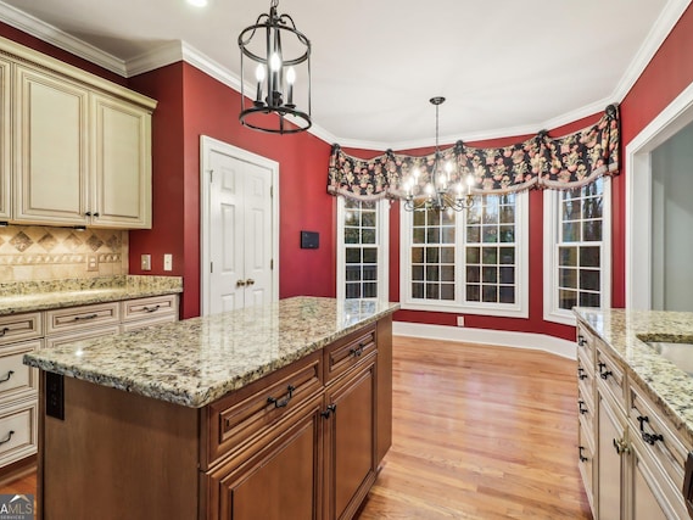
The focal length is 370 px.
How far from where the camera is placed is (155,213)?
2.99 meters

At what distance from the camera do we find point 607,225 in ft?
12.4

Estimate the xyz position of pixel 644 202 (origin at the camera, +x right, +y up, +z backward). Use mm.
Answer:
(2565, 491, -3205)

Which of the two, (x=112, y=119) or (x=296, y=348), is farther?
(x=112, y=119)

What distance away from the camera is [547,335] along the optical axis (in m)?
4.44

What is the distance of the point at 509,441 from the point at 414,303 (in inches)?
113

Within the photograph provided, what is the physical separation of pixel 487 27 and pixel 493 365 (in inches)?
122

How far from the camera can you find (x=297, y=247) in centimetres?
432

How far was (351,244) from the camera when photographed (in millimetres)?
5297

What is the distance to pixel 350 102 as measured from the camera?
153 inches

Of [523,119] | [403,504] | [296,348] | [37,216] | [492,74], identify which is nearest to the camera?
[296,348]

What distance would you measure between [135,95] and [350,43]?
166 cm

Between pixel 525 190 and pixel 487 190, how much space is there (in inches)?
16.9

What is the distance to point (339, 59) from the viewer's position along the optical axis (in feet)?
9.86

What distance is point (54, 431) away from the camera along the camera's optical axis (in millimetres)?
1072

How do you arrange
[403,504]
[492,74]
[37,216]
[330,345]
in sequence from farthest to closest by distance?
[492,74], [37,216], [403,504], [330,345]

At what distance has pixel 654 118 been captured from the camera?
2683mm

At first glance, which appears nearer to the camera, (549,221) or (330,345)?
(330,345)

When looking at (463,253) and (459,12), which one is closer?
(459,12)

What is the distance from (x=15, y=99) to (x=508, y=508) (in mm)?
3536

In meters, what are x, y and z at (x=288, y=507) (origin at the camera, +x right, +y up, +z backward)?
(-0.18, -0.77, -1.15)

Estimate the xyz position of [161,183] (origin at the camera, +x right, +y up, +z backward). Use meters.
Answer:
(-1.48, 0.61, -2.97)

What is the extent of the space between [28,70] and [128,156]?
29.5 inches
